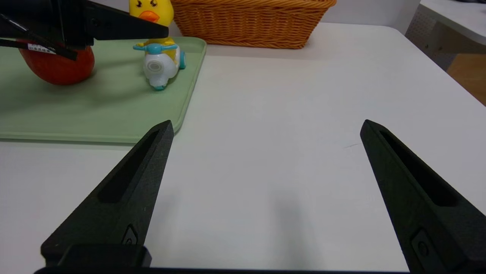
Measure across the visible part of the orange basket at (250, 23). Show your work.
Physical size ~ 23.7 cm
Edge pixels: (177, 24), (316, 24)
Size in pixels = 316 - 177 = 139 px
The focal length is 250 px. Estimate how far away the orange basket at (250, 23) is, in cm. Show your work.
Depth = focal length * physical size / size in pixels = 250 * 23.7 / 139 = 42.6 cm
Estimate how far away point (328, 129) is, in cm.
28.8
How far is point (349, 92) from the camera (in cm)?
34.9
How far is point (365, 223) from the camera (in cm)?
20.2
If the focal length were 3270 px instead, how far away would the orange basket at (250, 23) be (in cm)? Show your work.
Depth = focal length * physical size / size in pixels = 3270 * 23.7 / 139 = 557.5 cm
